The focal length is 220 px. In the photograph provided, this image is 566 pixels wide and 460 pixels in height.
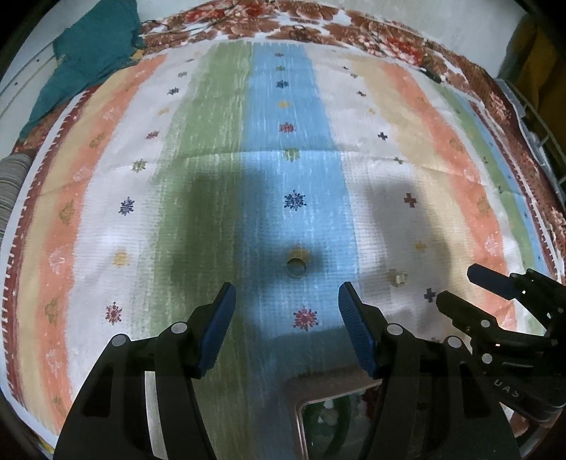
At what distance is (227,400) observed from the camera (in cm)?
13.9

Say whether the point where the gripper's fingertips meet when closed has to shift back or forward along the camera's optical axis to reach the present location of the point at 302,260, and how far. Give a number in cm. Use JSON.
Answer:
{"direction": "forward", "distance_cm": 6.9}

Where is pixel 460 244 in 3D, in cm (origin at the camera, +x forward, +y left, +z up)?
(22.5, -23.4, -1.4)

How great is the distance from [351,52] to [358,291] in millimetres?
566

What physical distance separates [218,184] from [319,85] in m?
0.257

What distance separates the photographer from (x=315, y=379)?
0.157m

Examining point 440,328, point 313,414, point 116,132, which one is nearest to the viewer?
point 313,414

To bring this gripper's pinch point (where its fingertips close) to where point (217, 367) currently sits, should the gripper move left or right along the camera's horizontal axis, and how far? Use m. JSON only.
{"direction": "left", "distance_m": 0.058}

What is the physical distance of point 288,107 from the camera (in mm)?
277

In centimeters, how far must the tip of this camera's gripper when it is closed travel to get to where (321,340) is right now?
8.0

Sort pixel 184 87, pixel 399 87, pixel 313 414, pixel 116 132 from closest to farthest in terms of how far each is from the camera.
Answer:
pixel 313 414, pixel 116 132, pixel 184 87, pixel 399 87

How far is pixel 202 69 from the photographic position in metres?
0.304

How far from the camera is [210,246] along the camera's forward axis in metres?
0.192

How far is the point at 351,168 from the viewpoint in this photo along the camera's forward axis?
24.0 centimetres

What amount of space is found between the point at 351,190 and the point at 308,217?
0.199 ft

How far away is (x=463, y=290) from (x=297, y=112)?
12.91 inches

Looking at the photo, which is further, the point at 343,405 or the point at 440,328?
the point at 440,328

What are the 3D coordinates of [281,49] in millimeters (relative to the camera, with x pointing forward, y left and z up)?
(359, 13, 415)

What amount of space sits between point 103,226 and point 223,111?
21.7 cm

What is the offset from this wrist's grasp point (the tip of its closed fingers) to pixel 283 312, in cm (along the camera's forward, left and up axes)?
(5.0, 0.3, -3.3)

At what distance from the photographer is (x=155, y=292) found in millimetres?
168

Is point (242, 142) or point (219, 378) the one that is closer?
point (219, 378)

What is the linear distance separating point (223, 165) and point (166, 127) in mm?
121

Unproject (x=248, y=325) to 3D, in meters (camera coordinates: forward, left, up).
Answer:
(0.171, 0.032, -0.077)

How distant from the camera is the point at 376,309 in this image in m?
0.090

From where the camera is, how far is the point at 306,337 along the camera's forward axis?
0.574 ft
